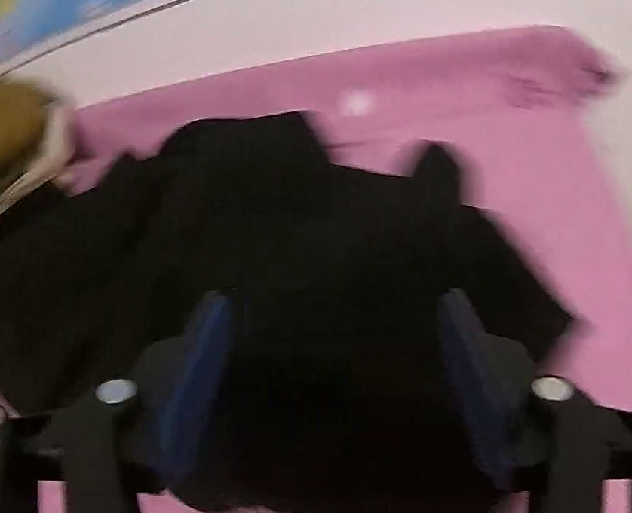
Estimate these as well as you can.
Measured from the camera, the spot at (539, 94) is thirty-nine centimetres away.
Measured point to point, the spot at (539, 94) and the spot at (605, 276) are twenty-three centimetres apart.
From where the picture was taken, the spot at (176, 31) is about forty-five centimetres away.
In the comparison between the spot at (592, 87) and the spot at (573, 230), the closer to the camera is the spot at (573, 230).
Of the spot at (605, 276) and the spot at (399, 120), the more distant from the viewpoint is the spot at (399, 120).
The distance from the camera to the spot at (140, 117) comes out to fifty-two centimetres.
